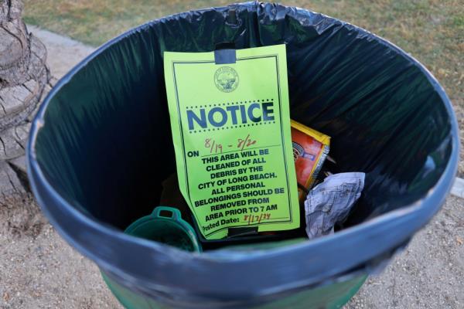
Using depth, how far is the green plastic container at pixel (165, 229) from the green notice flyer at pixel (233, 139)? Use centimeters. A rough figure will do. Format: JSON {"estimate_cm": 19}
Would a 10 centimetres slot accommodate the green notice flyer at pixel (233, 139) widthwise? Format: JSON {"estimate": false}
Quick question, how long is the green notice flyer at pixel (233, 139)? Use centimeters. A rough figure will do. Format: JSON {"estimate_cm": 30}
